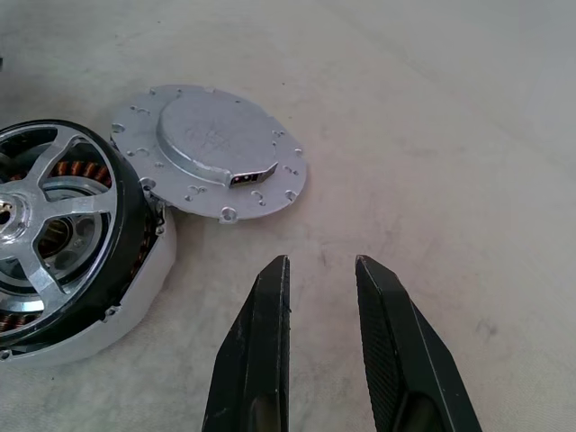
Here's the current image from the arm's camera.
What depth would a depth sensor at the camera report for the motor housing at (122, 310), in cm? Round it. Digits only.
12

So how far away from us is the spot at pixel (183, 281) in this picture, in cm? Round it. Digits only.
16

The spot at pixel (471, 292): less than 10 cm from camera? Answer yes or no.
No

If I'm looking through this camera, how far away is the spot at pixel (390, 349), in cm? Round it. Digits only.
7

What's the distance to the spot at pixel (133, 286) from the camera position, in cm? Round it. Digits only.
12

Let me know the depth of the spot at pixel (125, 103). I need it in cm. Round it. Digits only.
16

